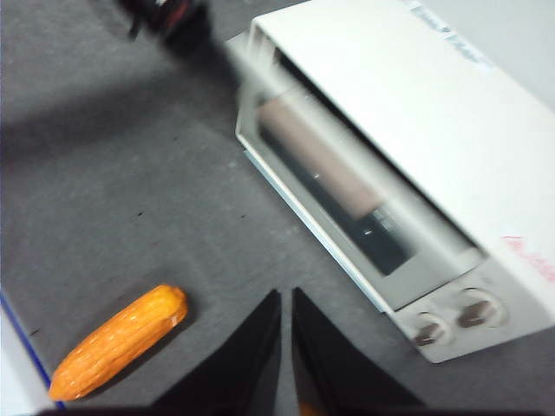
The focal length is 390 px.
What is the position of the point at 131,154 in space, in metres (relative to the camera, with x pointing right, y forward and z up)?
(-0.194, 0.496, 0.066)

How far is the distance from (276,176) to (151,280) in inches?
7.50

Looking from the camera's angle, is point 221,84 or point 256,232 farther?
point 221,84

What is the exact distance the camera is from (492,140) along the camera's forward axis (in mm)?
354

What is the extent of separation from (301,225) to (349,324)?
0.439 ft

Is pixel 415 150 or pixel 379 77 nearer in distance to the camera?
pixel 415 150

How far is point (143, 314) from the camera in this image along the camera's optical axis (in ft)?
1.189

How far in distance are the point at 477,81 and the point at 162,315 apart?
38.6cm

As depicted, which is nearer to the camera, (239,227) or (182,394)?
(182,394)

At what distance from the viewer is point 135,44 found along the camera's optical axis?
593 millimetres

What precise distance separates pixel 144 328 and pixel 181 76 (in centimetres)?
38.0

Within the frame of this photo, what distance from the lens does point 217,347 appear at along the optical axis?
0.405m

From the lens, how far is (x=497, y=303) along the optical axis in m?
0.305

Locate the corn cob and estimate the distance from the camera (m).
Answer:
[117,341], 0.347 m

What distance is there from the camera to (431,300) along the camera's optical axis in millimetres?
365

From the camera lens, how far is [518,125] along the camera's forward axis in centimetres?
37.3

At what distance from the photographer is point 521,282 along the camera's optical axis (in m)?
0.280

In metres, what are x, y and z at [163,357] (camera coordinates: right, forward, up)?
(-0.119, 0.388, -0.149)

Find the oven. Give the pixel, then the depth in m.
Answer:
(390, 96), 0.355 m
